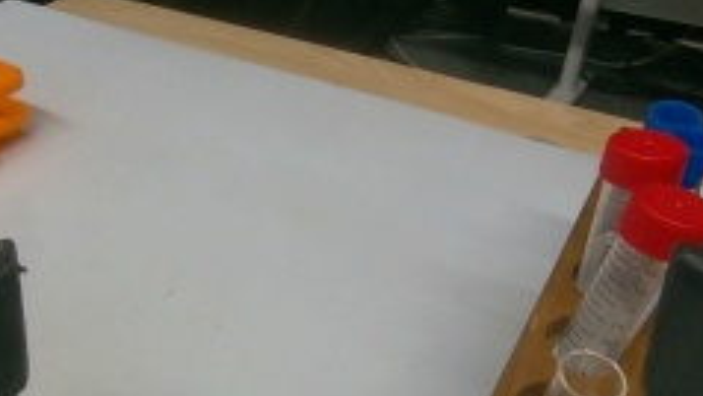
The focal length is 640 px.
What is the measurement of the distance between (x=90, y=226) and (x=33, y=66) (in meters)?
0.238

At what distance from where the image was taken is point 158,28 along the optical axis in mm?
632

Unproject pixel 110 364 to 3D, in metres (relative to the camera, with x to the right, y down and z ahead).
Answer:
(-0.110, 0.076, 0.279)

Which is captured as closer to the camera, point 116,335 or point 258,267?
point 116,335

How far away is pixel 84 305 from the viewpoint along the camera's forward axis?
30.7cm

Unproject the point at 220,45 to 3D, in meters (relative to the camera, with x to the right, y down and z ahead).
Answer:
(-0.125, -0.143, 0.602)

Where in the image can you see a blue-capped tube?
(680, 131)

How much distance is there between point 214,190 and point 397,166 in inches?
4.58

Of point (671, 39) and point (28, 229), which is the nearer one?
point (28, 229)

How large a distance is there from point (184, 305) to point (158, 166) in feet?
0.420

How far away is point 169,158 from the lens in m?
0.415

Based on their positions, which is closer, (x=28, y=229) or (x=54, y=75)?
(x=28, y=229)

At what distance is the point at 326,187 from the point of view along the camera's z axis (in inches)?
15.56

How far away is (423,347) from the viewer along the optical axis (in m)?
0.298

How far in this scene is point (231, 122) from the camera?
1.491 feet

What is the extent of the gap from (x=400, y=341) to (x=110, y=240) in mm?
170

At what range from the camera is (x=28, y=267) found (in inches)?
12.89

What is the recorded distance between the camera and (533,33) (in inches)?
84.85
